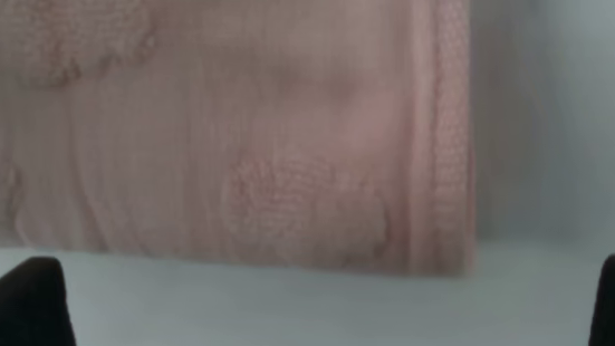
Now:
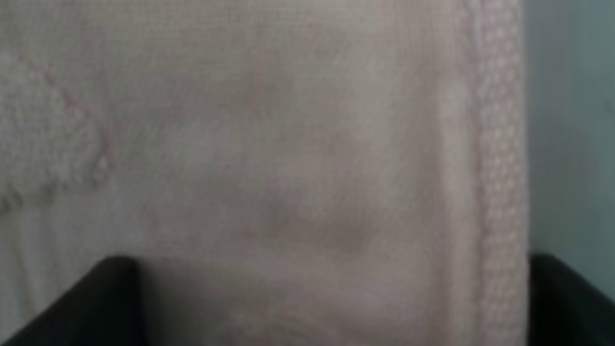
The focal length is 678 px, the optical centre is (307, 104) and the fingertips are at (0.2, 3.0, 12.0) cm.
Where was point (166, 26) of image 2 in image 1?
out of view
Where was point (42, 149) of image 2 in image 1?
[104, 28]
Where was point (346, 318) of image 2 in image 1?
[333, 155]
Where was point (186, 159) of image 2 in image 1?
[218, 35]
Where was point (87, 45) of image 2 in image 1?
out of view
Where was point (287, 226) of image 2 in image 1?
[293, 85]
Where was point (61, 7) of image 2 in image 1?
out of view
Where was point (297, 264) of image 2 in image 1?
[298, 115]
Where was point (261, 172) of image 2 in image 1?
[276, 44]
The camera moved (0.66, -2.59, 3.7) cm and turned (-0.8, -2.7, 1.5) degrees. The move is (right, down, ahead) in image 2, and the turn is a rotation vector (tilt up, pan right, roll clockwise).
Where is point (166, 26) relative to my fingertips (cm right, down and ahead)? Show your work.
In image 1: out of view, so can't triangulate
Estimated depth ≈ 10.6 cm
Right of the camera = (x - centre x) · depth / focal length = (166 - 307) · 10.6 / 678 = -2.2 cm
Down from the camera = (y - centre y) · depth / focal length = (26 - 104) · 10.6 / 678 = -1.2 cm
From the fingertips = (right, down, depth) - fingertips = (-2.2, -1.2, 10.6) - (0.2, 3.0, 12.0) = (-2.4, -4.2, -1.4) cm
Between the fingers? no
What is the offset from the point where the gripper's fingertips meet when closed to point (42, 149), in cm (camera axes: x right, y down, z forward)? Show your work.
In image 1: (104, 28)
Lens distortion: small
Corrected for the turn = (104, 28) rotated by (0.8, 2.7, -1.5) degrees = (136, 24)
Disparity in y = 24 - 149 = -125 px
Pixels from centre = 24 - 104 = -80 px
Depth = (focal length · move down - pixels from centre · move ahead) / disparity = (678 · (-2.59) - (-80) · 3.7) / (-125) = (-1756.02 - (-296)) / (-125) = -1460.02 / (-125) = 11.7 cm
Right of the camera = (x - centre x) · depth / focal length = (42 - 307) · 11.7 / 678 = -4.6 cm
Down from the camera = (y - centre y) · depth / focal length = (149 - 104) · 11.7 / 678 = 0.8 cm
From the fingertips = (right, down, depth) - fingertips = (-4.6, 0.8, 11.7) - (0.2, 3.0, 12.0) = (-4.8, -2.2, -0.3) cm
Between the fingers? no
